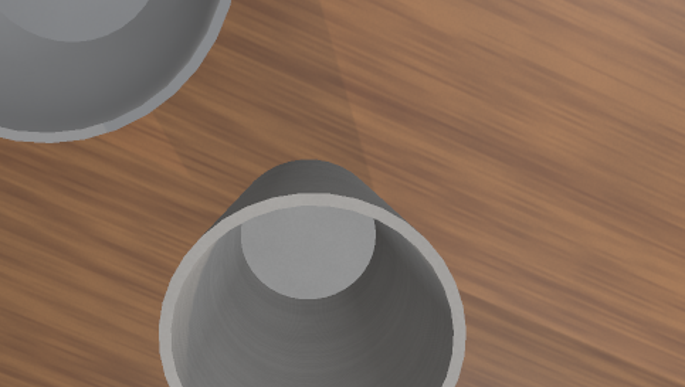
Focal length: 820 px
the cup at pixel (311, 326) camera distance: 11 inches.
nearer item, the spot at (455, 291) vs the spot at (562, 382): The spot at (455, 291).
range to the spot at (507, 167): 11 inches.
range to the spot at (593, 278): 12 inches.
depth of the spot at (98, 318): 11 inches.
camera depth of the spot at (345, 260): 11 inches.
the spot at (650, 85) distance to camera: 11 inches.
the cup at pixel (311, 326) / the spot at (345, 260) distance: 1 inch.
